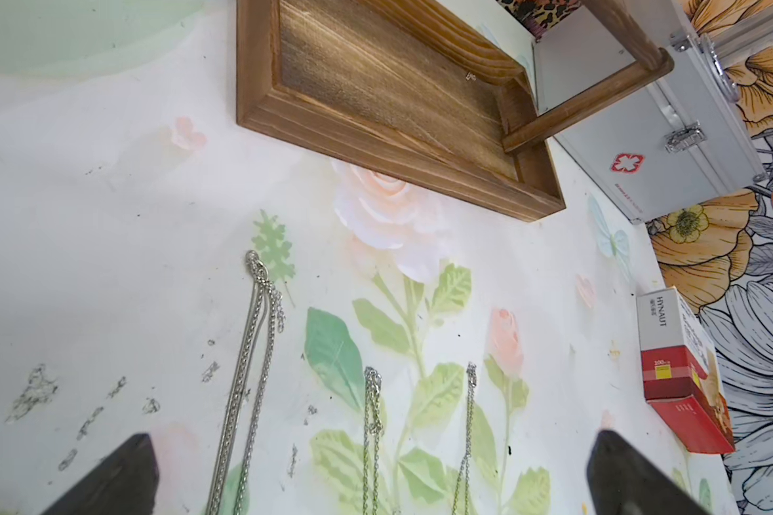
Quick one: lateral offset from the jaws to the brown wooden jewelry display stand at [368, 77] in m? Answer: left by 0.008 m
Robot, how far up or down in your own frame do you need to shift to line up with the brown wooden jewelry display stand in m? Answer: up by 0.023 m
How far should I advance the hand so its fingertips are level with the brown wooden jewelry display stand in m? Answer: 0.272 m
